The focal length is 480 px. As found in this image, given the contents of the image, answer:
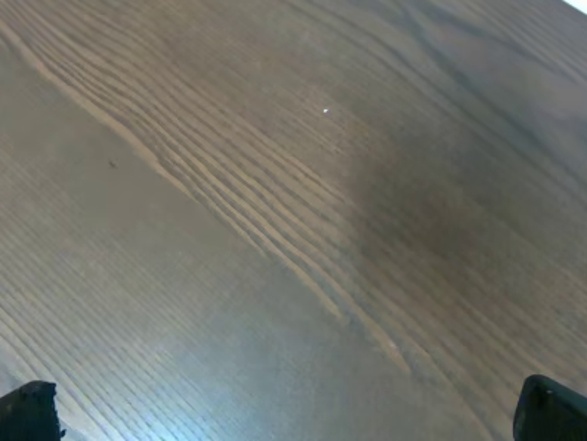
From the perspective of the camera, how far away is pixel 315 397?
349 mm

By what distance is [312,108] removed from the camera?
41.4cm

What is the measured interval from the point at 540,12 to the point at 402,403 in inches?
14.39

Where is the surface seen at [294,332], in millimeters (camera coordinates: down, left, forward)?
(85, -1, 362)

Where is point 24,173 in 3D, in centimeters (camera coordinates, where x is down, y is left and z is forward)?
(-3.9, 22.4, 39.1)

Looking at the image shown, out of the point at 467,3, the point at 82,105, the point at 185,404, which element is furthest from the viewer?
the point at 467,3

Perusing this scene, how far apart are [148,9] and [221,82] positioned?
4.03 inches

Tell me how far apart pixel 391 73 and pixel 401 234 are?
145mm

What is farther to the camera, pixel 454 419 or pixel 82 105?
pixel 82 105

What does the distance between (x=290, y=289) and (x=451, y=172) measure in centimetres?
16.4

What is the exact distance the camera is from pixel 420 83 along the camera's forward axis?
0.42 m

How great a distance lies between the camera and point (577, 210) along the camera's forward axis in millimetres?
394

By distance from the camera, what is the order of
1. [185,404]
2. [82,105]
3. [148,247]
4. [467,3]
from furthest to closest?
[467,3] > [82,105] > [148,247] > [185,404]

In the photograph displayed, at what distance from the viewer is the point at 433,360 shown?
359 mm

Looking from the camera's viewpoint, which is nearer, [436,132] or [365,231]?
[365,231]

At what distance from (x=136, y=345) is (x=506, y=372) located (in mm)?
278

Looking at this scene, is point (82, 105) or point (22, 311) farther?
point (82, 105)

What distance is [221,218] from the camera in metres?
0.39

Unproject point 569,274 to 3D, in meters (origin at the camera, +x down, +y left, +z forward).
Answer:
(0.042, -0.216, 0.380)

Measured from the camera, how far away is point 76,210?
38.4cm

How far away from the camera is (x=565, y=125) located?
415 millimetres

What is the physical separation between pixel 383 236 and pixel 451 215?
0.06 metres

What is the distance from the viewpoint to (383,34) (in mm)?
436
